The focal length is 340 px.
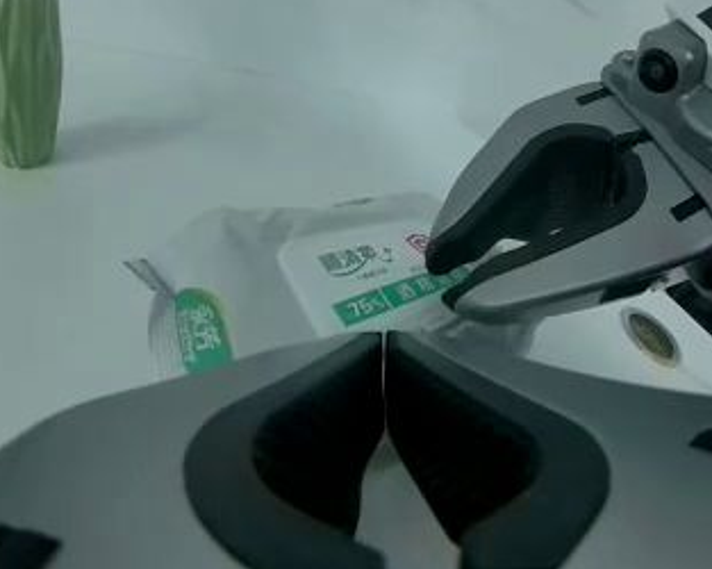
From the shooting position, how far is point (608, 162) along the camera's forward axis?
0.402 ft

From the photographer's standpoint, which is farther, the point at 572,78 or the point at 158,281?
the point at 572,78

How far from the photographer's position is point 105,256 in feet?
0.56

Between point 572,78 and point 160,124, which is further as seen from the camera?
point 572,78

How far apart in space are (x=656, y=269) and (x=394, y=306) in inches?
3.90

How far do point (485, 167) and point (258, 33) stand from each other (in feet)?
1.48

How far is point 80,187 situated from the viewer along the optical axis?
0.19 metres

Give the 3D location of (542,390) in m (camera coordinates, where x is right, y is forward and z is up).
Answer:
(0.041, 0.074, -0.026)

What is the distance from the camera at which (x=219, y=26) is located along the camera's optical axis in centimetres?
37.8

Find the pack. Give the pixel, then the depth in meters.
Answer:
[315, 269], 0.148 meters

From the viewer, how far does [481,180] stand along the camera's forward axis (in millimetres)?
138

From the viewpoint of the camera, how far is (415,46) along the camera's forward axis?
47.5 centimetres

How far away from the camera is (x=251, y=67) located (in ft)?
1.43

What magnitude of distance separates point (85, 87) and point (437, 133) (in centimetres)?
47.1

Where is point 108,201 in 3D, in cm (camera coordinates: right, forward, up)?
(-15.9, 19.4, 4.3)

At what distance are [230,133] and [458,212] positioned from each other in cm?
25.4

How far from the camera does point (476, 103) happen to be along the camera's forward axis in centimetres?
59.7

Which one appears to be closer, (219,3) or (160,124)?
(160,124)
